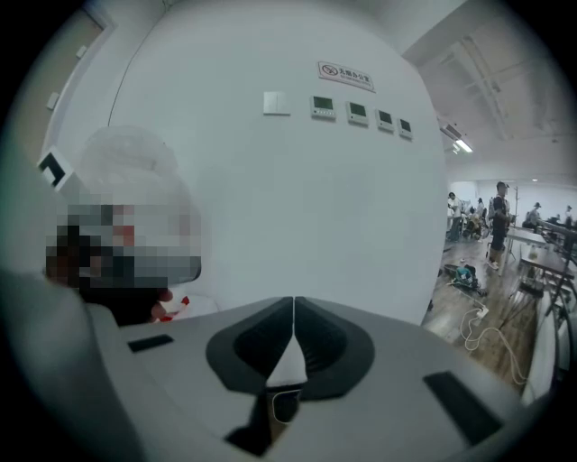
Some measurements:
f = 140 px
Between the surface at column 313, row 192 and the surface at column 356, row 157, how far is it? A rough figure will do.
Estimated: 20 cm.
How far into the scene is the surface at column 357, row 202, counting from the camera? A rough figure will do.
Around 43 cm.
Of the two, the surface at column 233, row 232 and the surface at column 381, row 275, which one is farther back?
It's the surface at column 381, row 275.
